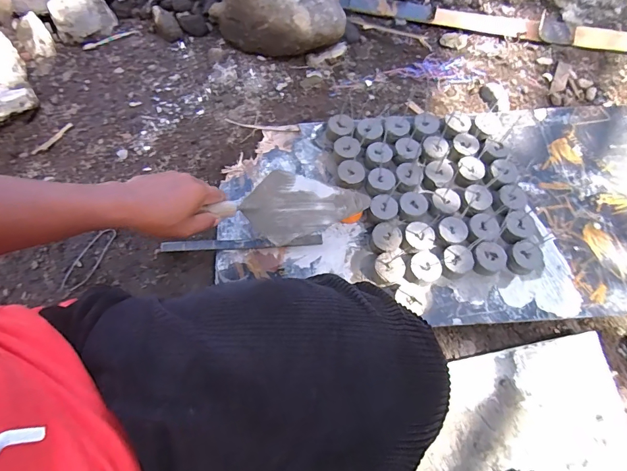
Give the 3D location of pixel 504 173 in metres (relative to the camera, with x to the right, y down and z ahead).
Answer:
(0.364, -0.119, 0.732)

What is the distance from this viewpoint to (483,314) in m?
0.663

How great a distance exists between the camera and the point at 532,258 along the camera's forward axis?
663mm

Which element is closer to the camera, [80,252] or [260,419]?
[260,419]

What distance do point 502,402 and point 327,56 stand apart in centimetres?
82.1

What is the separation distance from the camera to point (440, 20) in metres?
1.008

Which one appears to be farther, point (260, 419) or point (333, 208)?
point (333, 208)

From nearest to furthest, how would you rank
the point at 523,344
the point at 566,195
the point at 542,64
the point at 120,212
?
the point at 120,212, the point at 523,344, the point at 566,195, the point at 542,64

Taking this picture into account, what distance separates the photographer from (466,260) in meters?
0.666

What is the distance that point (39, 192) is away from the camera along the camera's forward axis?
40.3 centimetres

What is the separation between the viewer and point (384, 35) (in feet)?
3.283

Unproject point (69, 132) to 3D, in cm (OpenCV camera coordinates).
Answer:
(-53.1, -22.4, 83.3)

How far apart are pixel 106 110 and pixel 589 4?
1231 millimetres

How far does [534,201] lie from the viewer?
743mm

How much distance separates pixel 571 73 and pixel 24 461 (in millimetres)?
1148

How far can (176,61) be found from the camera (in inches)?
37.24

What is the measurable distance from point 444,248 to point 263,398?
52.9cm

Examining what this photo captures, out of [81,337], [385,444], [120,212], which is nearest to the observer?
[385,444]

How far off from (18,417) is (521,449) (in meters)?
0.684

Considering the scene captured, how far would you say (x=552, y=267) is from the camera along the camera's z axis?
27.22 inches

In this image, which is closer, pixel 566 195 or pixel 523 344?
pixel 523 344

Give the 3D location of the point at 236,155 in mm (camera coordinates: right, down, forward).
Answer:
(-163, -169, 806)

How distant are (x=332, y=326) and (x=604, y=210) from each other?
0.730 meters
